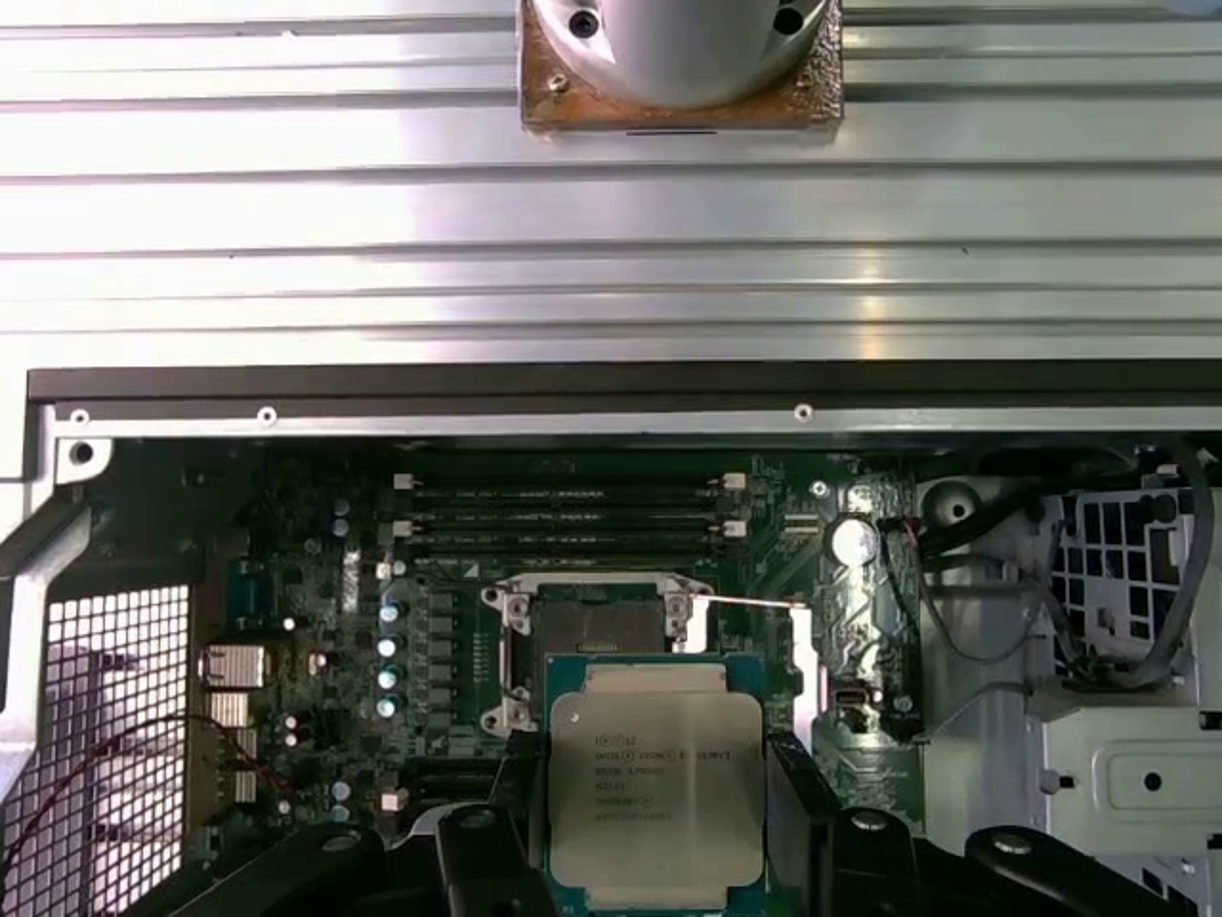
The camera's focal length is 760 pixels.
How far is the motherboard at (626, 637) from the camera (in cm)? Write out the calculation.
True size ≈ 30.3 cm
Endpoints: (208, 648), (918, 630)
Size in the image = √((918 − 208)² + (648 − 630)²) = 710 px
Depth = focal length × true size / size in the image = 760 × 30.3 / 710 = 32.4 cm
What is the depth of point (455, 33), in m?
0.377
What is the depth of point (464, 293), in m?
0.367
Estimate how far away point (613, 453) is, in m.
0.340
